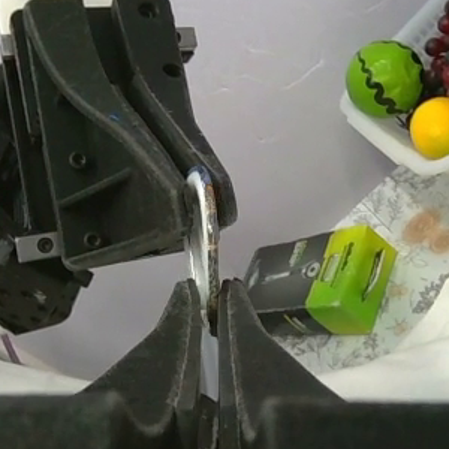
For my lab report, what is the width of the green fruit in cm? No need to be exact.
8 cm

